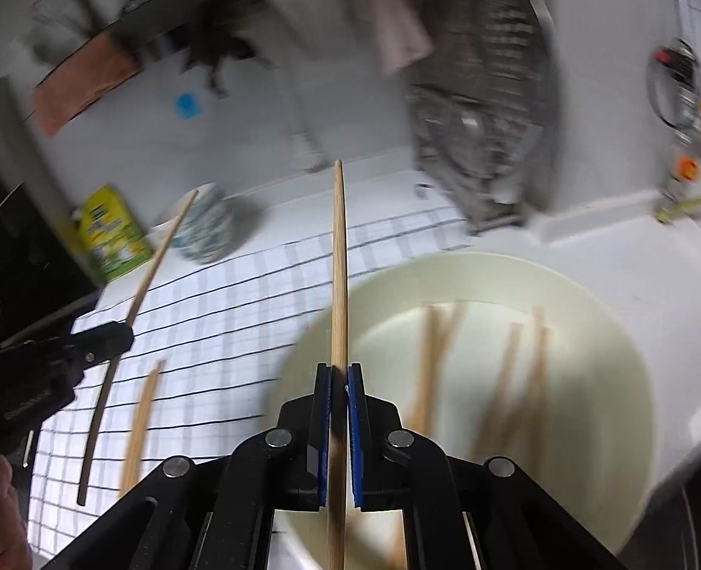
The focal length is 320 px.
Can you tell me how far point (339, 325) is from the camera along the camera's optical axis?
13.3 cm

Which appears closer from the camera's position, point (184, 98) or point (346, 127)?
point (184, 98)

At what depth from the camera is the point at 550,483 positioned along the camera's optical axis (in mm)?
171

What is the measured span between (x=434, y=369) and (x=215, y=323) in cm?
27.4

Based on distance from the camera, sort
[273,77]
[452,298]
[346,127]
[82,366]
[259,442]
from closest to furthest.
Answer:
[259,442], [82,366], [452,298], [273,77], [346,127]

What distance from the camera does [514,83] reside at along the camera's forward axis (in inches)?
9.24

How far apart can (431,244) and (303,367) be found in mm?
232

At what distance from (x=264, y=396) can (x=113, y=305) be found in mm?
366

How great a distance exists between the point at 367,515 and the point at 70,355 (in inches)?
8.53

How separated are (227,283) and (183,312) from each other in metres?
0.078

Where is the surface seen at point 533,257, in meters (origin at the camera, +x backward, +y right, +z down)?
(-0.357, 0.230, -0.036)

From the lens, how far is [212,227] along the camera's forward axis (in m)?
0.436

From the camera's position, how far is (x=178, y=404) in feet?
1.013

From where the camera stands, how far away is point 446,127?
0.391m

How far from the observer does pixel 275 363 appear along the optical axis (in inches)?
12.87

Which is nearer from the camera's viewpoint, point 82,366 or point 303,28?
point 82,366

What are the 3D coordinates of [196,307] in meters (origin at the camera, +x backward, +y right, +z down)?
(-0.410, -0.213, 0.029)

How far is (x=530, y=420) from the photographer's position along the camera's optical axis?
0.209 m

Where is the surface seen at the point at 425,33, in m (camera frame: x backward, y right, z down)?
(-0.322, 0.103, -0.332)

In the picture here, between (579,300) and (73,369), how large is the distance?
347 millimetres

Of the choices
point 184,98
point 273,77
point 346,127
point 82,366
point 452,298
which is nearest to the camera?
point 82,366

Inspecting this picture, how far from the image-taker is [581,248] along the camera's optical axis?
35.0 cm

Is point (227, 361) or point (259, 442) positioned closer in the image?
point (259, 442)
